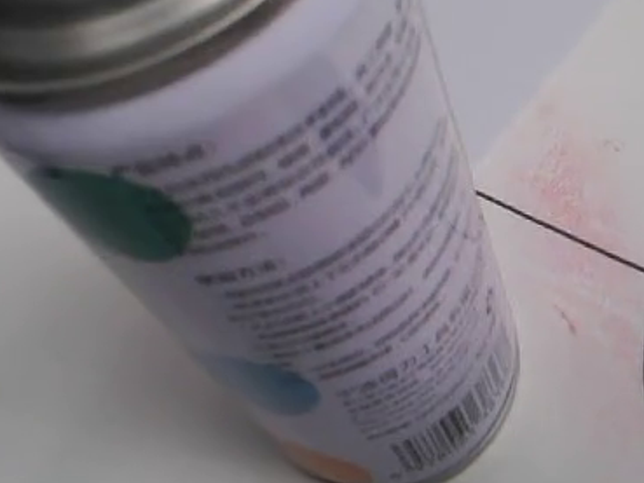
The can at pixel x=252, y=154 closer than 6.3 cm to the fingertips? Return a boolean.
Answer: True
